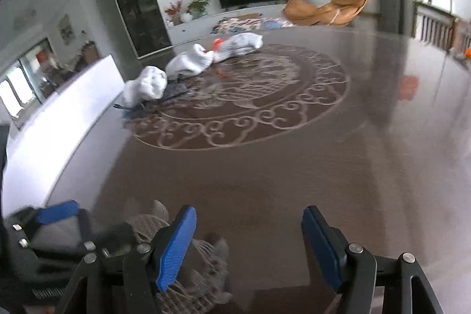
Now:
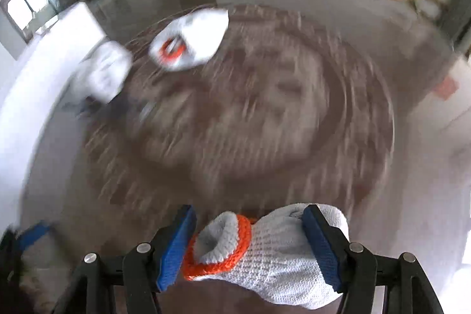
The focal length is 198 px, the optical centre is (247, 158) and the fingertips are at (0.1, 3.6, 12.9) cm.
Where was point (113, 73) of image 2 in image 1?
[158, 81]
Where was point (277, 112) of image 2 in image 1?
[273, 76]
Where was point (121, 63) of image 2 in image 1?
[163, 76]
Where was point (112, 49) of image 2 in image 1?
[155, 68]
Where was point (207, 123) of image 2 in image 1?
[234, 89]
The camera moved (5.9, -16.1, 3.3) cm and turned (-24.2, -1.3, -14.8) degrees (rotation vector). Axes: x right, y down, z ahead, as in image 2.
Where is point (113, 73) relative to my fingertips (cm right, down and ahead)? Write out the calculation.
Match in image 1: (158, 81)
Lens distortion: large, but it has little effect on this depth
Without the rotation = (158, 81) rotated by (24.2, 1.3, 14.8) degrees = (176, -72)
Parallax in y = -72 − 73 = -145 px
Pixels from centre = -72 − 158 = -230 px
Depth = (focal length × move down − pixels from centre × move ahead) / parallax = (198 × (-16.1) − (-230) × 3.3) / (-145) = (-3187.8 − (-759)) / (-145) = -2428.8 / (-145) = 16.8 cm
Right of the camera ≈ -15.0 cm
Down from the camera ≈ -9.5 cm
From the fingertips = (right, down, depth) − fingertips = (-15.0, -9.5, 16.8) − (0.1, 3.6, 12.9) = (-15.1, -13.1, 3.9) cm
Would the fingertips close on that exact spot? no
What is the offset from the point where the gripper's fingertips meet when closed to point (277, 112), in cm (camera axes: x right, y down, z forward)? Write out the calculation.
Match in image 1: (273, 76)
Lens distortion: small
Without the rotation = (273, 76) rotated by (24.2, 1.3, 14.8) degrees = (327, -36)
Parallax in y = -36 − 112 = -148 px
Pixels from centre = -36 − 158 = -194 px
Depth = (focal length × move down − pixels from centre × move ahead) / parallax = (198 × (-16.1) − (-194) × 3.3) / (-148) = (-3187.8 − (-640.2)) / (-148) = -2547.6 / (-148) = 17.2 cm
Right of the camera = (x − centre x) × depth / focal length = (277 − 247) × 17.2 / 198 = 2.6 cm
Down from the camera = (y − centre y) × depth / focal length = (112 − 158) × 17.2 / 198 = -4.0 cm
From the fingertips = (right, down, depth) − fingertips = (2.6, -4.0, 17.2) − (0.1, 3.6, 12.9) = (2.5, -7.6, 4.3) cm
Would the fingertips close on that exact spot? no
